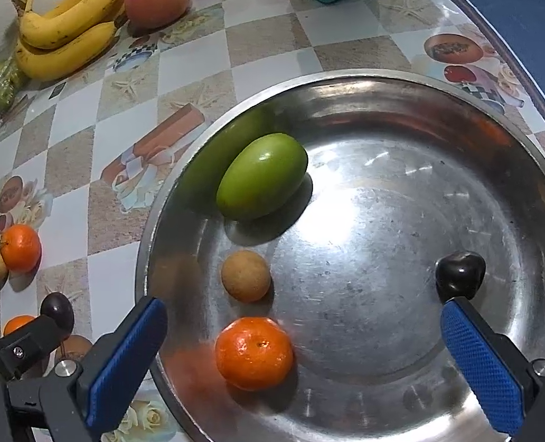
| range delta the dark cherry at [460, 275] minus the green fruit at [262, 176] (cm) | -2.9 |
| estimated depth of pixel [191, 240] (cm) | 18.0 |
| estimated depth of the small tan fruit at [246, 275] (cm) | 15.8 |
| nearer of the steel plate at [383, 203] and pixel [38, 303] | steel plate at [383, 203] |
